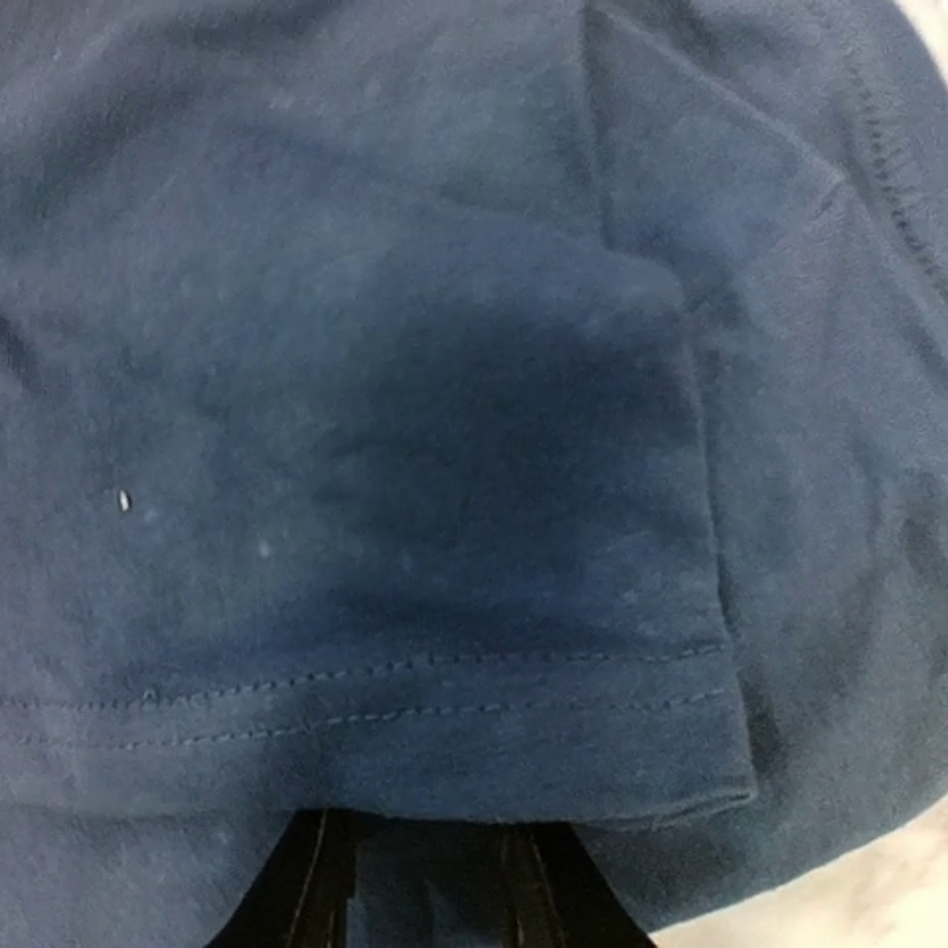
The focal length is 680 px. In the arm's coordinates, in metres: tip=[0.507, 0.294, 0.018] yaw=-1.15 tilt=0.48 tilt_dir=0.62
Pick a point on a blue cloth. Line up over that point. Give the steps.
Blue cloth: at (461, 413)
Where the gripper would land: (420, 814)
Offset right in the image ≈ 0.006 m
Offset up in the image ≈ 0.060 m
Image right, in the arm's axes = (cos(yaw), sin(yaw)) = (cos(-1.15), sin(-1.15)) = (0.408, -0.913)
Image up, in the arm's axes = (-sin(yaw), cos(yaw)) = (0.913, 0.408)
Move = offset right × image right + offset up × image up = 0.006 × (0.408, -0.913) + 0.060 × (0.913, 0.408) = (0.057, 0.019) m
New position = tip + move = (0.507, 0.294) + (0.057, 0.019) = (0.564, 0.313) m
Distance to move = √(0.057² + 0.019²) = 0.060 m
Lined up before moving (within 0.02 m)? 0.060 ≥ 0.02, so no
